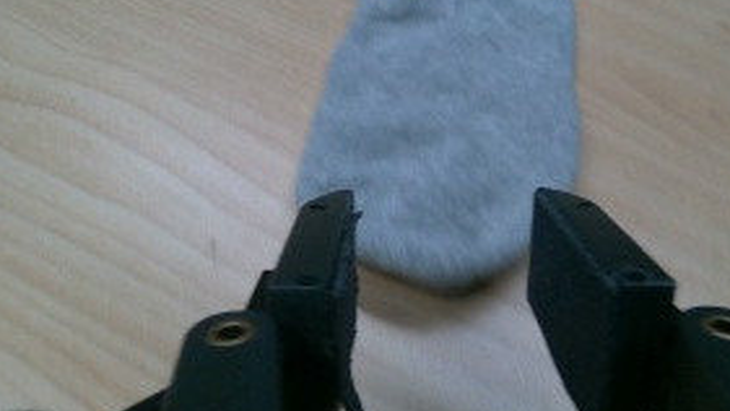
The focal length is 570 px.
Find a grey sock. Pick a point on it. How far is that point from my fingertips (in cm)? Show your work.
Where the fingertips would meet: pixel (441, 227), depth ≈ 11.2 cm
Grey sock: pixel (450, 89), depth ≈ 18.5 cm
Forward = object depth - fingertip depth = 18.5 - 11.2 = 7.3 cm
Right of the fingertips ≈ 0.9 cm
Down from the fingertips ≈ -4.1 cm
Straight-line distance = √(forward² + right² + down²) = √(7.3² + 0.9² + (-4.1)²) = 8.4 cm
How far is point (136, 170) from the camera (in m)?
0.166
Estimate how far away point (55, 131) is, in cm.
17.3
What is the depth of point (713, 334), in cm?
6.5
